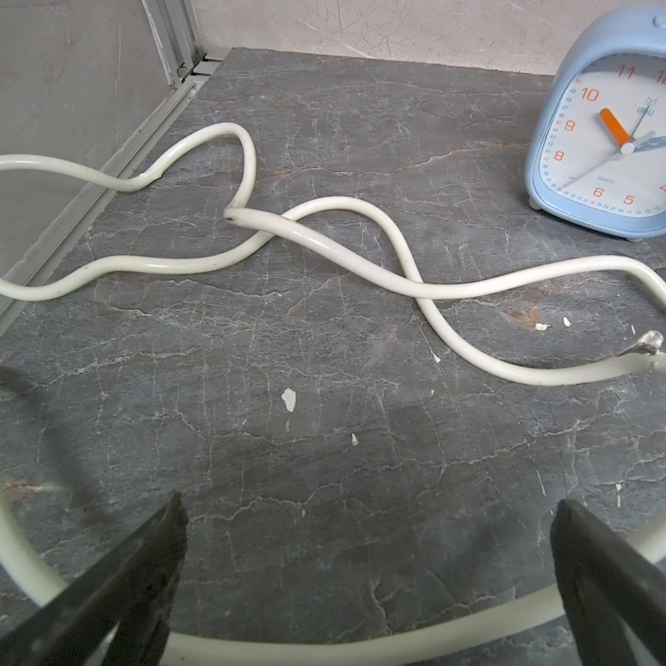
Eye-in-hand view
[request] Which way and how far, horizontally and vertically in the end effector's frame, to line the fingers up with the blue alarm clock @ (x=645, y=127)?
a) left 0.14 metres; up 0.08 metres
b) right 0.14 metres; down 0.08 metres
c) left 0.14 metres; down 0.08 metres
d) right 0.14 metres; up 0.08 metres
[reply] d)
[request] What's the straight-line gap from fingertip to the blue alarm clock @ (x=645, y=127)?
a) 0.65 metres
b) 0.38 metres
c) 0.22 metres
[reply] c)
